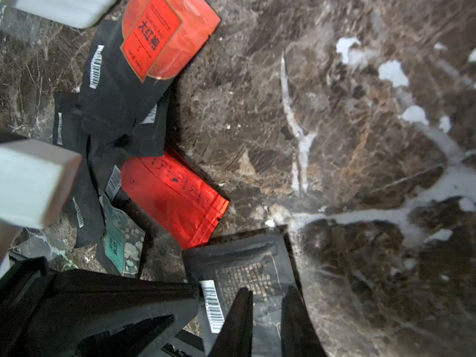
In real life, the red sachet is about 8.4 centimeters long.
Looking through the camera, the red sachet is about 15.7 centimeters away.
